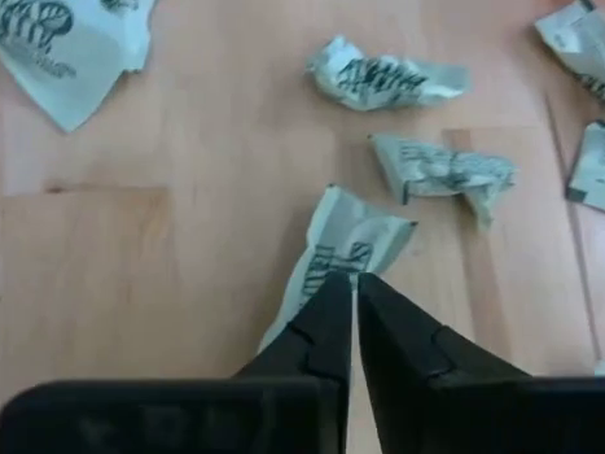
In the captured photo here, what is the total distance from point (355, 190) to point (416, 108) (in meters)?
0.036

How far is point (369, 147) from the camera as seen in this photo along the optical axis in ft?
0.441

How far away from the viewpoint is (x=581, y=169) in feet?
0.472

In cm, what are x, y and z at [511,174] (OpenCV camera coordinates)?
(6.6, -1.7, 13.1)

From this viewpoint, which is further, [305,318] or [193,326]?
[193,326]

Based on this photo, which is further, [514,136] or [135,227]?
[514,136]

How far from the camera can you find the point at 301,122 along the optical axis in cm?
13.2

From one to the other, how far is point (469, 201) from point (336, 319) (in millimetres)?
72

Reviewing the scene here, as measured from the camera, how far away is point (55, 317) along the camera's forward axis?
4.48 inches

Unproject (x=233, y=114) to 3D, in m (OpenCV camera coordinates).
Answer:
(-0.021, -0.034, 0.129)

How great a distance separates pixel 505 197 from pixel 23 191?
146mm

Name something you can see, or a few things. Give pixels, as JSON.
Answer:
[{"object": "crumpled packet", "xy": [318, 278]}]

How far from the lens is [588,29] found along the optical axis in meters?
0.150

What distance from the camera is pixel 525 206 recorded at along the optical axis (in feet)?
0.459

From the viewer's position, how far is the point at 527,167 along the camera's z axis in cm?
14.2

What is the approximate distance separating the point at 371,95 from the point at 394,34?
0.029 meters

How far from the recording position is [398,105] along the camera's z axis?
13.4 centimetres

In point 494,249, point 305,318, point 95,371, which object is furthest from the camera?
point 494,249
